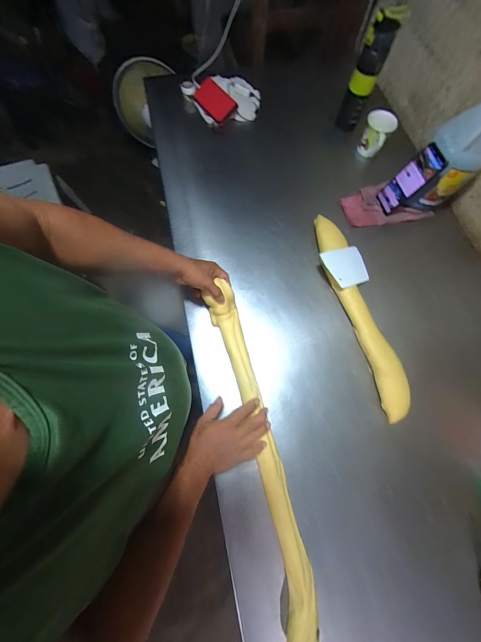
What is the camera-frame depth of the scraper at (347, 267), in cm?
60.3
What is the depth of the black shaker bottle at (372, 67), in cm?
68.6
